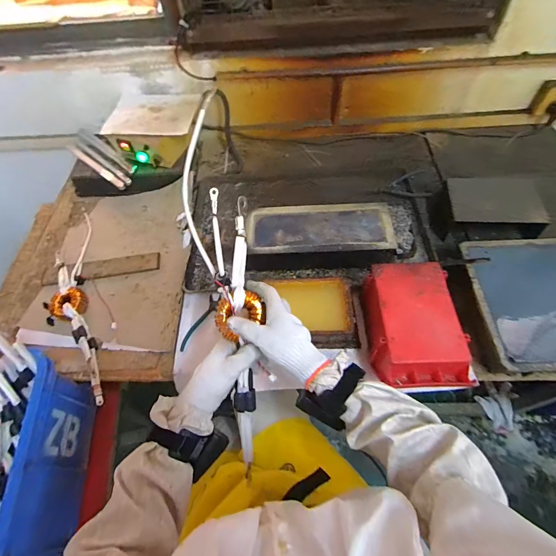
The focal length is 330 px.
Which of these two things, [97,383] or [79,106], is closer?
[97,383]

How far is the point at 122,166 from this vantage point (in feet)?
3.443

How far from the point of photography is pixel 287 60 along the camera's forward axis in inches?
38.77

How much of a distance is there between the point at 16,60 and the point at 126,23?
38.4 centimetres

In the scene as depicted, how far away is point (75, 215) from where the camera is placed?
40.20 inches

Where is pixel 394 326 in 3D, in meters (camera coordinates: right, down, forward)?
(0.212, 0.088, 0.600)

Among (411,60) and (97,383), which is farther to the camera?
(411,60)

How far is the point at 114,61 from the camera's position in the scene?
1025mm

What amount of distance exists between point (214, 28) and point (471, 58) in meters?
0.738

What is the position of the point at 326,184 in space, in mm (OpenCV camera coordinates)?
(145, -282, 998)

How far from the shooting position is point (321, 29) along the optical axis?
906 millimetres

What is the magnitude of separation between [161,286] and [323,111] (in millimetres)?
763

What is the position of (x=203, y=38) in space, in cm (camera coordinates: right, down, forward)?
(-20.7, -66.1, 91.4)

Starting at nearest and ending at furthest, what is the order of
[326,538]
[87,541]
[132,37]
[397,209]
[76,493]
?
[326,538]
[87,541]
[76,493]
[397,209]
[132,37]

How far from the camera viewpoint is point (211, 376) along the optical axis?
0.457 metres

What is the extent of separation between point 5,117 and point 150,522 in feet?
4.532

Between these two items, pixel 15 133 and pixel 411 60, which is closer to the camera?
pixel 411 60

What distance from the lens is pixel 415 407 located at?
1.263ft

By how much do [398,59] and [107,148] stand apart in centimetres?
92.5

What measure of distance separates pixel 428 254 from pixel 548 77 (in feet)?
2.444

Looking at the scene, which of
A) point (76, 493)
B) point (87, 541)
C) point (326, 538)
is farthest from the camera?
point (76, 493)

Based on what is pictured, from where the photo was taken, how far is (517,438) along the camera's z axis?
138.0 centimetres

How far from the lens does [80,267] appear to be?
2.890 feet
